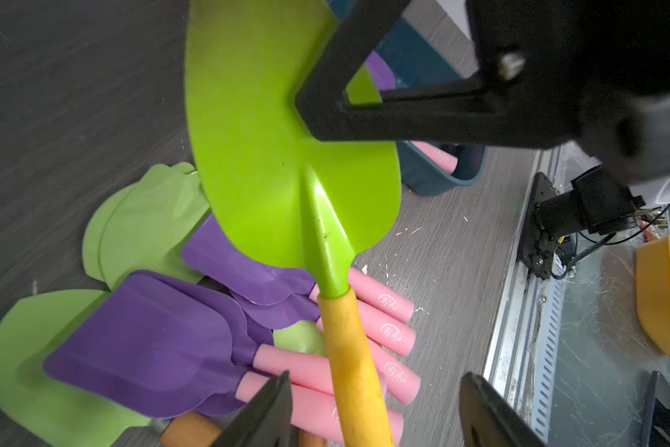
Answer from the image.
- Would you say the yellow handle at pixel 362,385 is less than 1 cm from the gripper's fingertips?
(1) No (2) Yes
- 1
